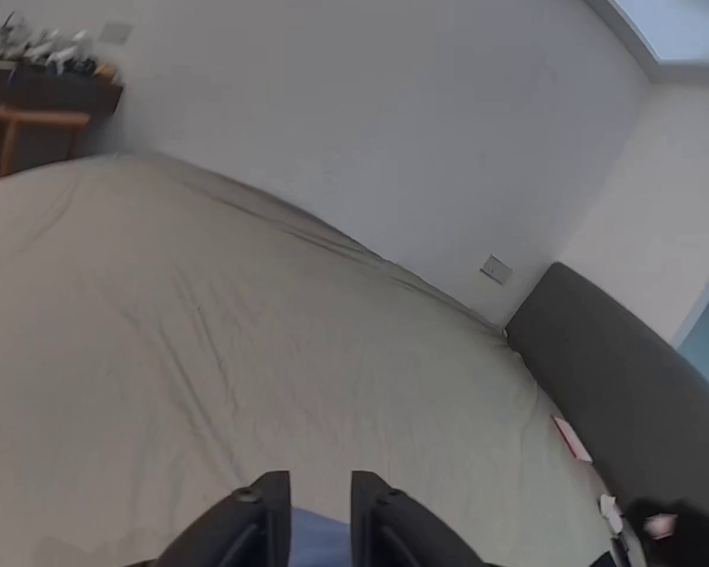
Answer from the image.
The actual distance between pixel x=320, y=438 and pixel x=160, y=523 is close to 24.2 centimetres.
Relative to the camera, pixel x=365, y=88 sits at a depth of 127.7 centimetres.
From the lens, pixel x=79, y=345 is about 30.6 centimetres away.
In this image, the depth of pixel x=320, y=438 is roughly 41.3 centimetres.
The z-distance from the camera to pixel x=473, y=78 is 128.2 centimetres.
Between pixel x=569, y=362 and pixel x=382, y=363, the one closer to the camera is pixel x=382, y=363.
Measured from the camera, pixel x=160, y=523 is 20.5 centimetres away.
